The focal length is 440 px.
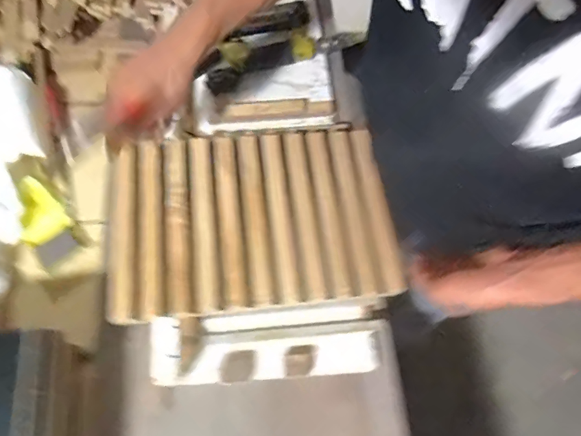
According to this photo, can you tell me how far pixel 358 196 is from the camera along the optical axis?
1.940ft

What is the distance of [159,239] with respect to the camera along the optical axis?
532mm

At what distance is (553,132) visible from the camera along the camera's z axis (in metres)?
0.265

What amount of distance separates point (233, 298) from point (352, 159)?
0.251 metres

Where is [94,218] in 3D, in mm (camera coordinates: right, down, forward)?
(-271, 1, 608)

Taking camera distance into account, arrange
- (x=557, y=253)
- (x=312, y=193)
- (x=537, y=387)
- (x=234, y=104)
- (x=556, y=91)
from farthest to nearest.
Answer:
1. (x=537, y=387)
2. (x=234, y=104)
3. (x=312, y=193)
4. (x=557, y=253)
5. (x=556, y=91)

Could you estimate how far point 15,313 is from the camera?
54.7cm

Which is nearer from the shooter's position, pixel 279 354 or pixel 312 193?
pixel 279 354

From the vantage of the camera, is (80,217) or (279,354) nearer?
(279,354)

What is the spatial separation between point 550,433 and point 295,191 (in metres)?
1.148

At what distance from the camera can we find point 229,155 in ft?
1.928

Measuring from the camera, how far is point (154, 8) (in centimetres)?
69.0

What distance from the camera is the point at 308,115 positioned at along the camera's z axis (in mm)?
659

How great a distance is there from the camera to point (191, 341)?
0.513 meters

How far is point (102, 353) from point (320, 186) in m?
0.345

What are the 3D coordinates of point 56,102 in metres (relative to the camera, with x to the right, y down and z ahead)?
(-0.361, -0.178, 0.680)

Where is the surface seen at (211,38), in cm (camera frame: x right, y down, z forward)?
(-7.8, -17.6, 43.1)

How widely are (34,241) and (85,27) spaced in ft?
1.275

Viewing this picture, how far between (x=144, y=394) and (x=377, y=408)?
0.279 meters

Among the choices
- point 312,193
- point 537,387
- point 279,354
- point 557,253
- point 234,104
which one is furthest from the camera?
point 537,387

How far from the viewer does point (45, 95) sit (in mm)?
679

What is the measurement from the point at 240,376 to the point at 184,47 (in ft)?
1.198

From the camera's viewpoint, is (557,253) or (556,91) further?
(557,253)
